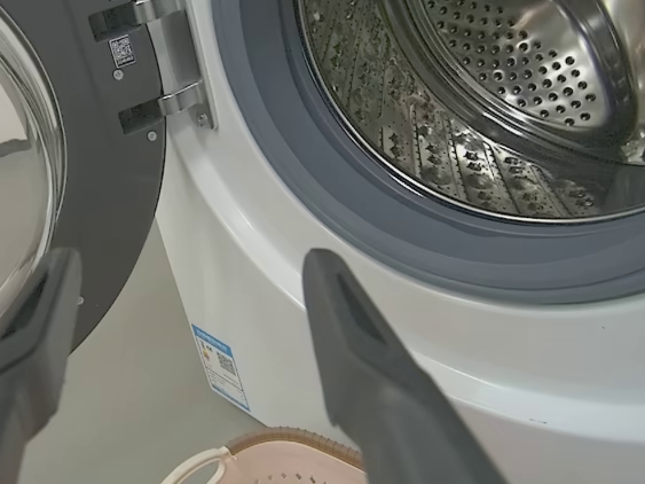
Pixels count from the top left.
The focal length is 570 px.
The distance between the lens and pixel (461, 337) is 40.6 cm.
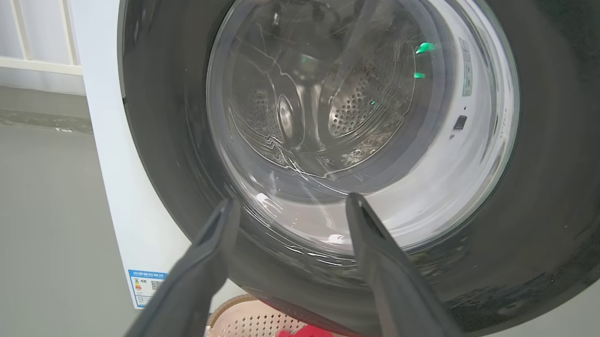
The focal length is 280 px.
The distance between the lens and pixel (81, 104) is 105.6 cm.
